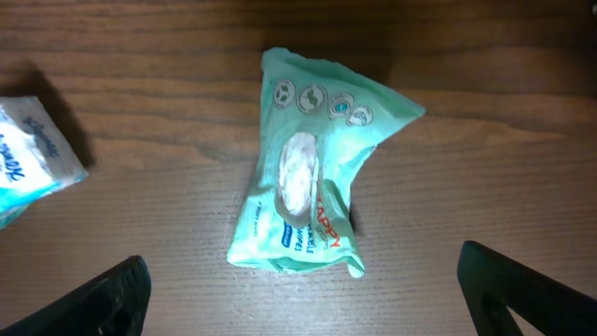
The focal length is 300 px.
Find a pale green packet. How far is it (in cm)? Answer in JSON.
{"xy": [324, 102], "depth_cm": 13.5}
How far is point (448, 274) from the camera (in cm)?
19.0
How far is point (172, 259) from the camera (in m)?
0.193
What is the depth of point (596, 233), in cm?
18.1
